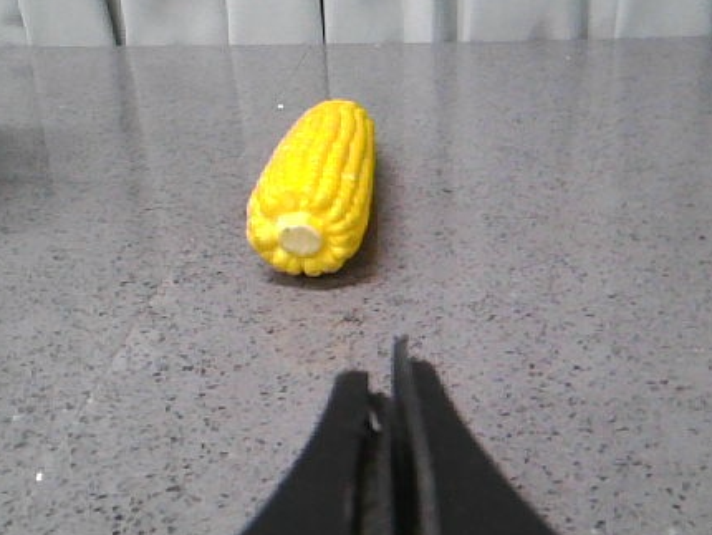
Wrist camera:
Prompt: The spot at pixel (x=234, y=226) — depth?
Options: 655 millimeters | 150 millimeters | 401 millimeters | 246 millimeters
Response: 401 millimeters

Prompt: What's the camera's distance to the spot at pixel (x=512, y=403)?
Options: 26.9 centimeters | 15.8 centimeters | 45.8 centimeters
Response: 26.9 centimeters

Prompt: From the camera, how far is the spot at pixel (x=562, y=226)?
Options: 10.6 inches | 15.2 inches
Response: 15.2 inches

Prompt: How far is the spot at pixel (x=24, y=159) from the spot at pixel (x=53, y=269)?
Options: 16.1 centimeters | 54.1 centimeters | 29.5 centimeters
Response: 16.1 centimeters

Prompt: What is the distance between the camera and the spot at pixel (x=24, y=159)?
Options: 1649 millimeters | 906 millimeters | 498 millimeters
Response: 498 millimeters

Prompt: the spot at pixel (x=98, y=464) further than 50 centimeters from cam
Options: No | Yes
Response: No

